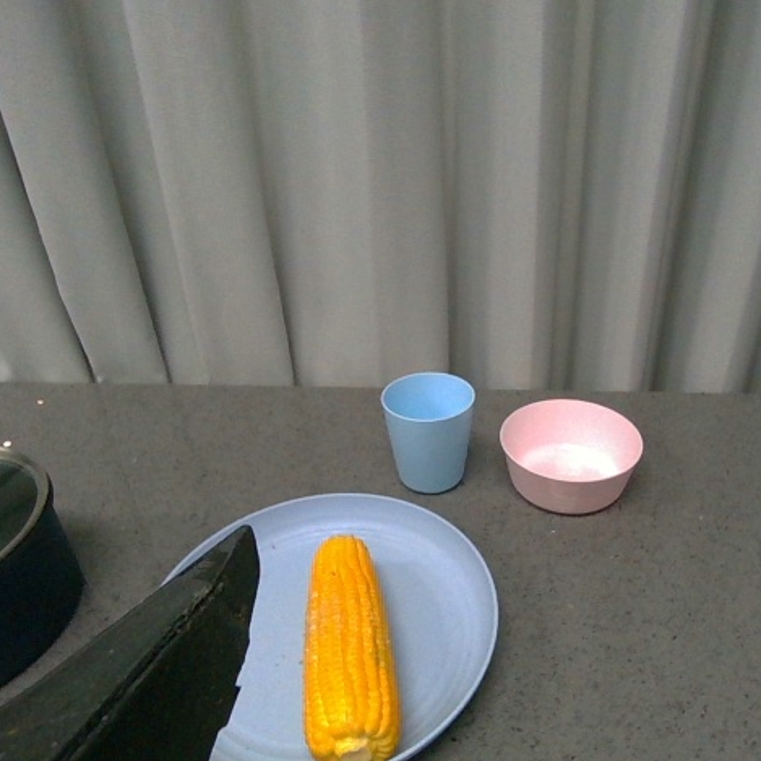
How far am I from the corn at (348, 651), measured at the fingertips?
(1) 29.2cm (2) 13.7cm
1
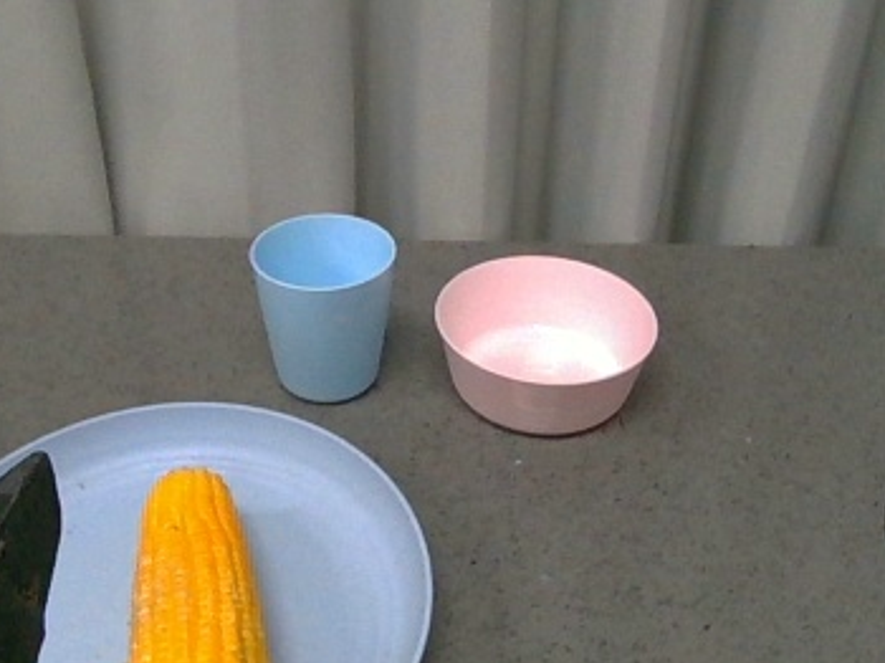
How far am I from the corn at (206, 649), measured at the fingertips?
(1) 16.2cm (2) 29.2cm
2
